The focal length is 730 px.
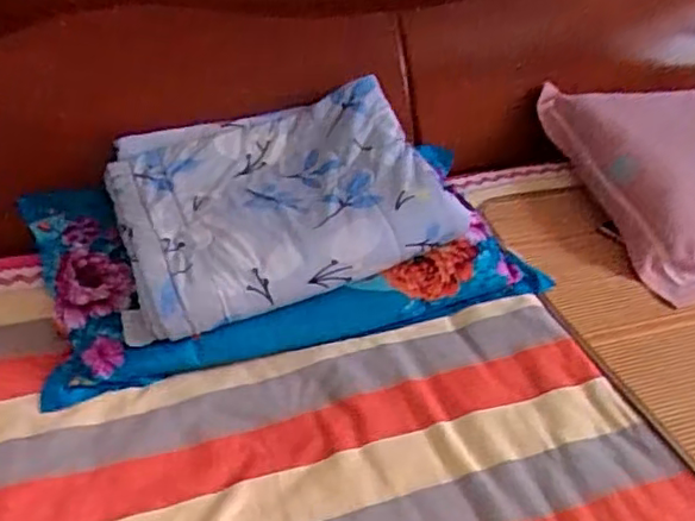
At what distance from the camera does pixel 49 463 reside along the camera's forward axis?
0.88 meters

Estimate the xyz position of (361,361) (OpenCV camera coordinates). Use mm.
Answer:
(19, 136, 991)

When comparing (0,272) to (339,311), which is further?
(0,272)

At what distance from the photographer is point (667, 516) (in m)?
0.73

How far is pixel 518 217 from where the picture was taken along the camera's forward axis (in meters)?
1.25

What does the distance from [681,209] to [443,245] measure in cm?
42.2

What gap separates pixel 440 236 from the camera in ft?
3.48

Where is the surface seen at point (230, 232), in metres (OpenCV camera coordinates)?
(-0.164, -0.039, 1.023)

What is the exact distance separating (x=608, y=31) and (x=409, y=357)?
849 mm

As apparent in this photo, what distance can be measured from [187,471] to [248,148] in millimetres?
532

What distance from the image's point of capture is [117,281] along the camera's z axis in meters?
1.04

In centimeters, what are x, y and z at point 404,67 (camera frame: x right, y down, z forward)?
(11.4, -38.9, 147.0)

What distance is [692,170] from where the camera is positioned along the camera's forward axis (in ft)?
4.05

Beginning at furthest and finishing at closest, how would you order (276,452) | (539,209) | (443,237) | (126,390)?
(539,209) → (443,237) → (126,390) → (276,452)

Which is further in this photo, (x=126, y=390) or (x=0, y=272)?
(x=0, y=272)

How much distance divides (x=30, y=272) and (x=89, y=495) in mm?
443

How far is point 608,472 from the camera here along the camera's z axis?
792 mm

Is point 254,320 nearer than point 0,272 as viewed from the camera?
Yes

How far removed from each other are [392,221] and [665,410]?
1.396 ft

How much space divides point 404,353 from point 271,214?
0.898 feet

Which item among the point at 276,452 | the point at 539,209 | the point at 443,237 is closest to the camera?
the point at 276,452

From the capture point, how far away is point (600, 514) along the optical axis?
75.0 centimetres

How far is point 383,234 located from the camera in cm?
102.7
